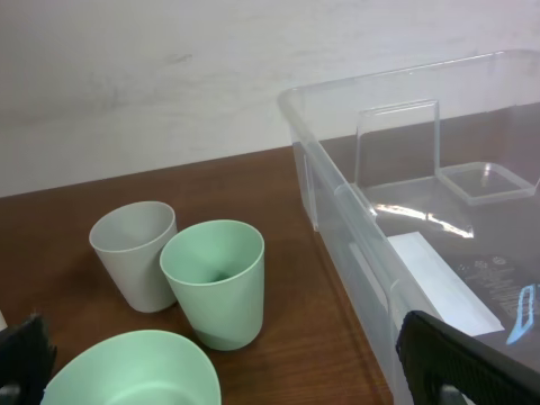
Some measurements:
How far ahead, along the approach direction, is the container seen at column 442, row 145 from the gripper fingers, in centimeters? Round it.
Roughly 36 centimeters
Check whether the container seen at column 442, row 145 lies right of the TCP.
Yes
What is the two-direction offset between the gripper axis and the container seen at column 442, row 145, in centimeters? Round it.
Right by 26 centimeters and down by 6 centimeters
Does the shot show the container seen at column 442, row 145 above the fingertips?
Yes
